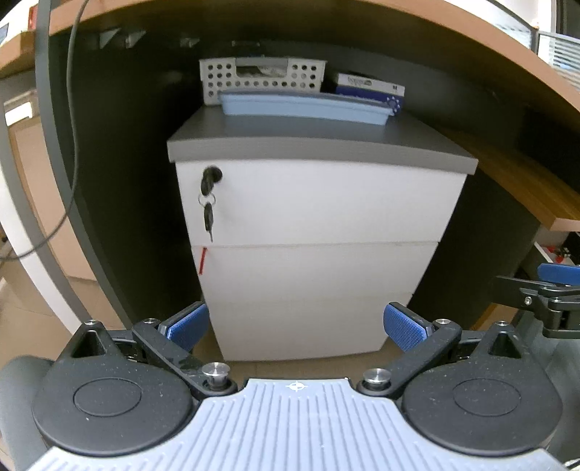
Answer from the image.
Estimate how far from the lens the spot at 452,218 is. The camera is separated from the spot at 452,218 by 56.1 centimeters.
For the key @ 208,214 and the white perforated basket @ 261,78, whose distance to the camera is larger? Of the key @ 208,214 and the white perforated basket @ 261,78, the camera is farther from the white perforated basket.
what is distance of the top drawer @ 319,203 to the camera The distance between the lens and the top drawer @ 319,203 is 34.5 centimeters.
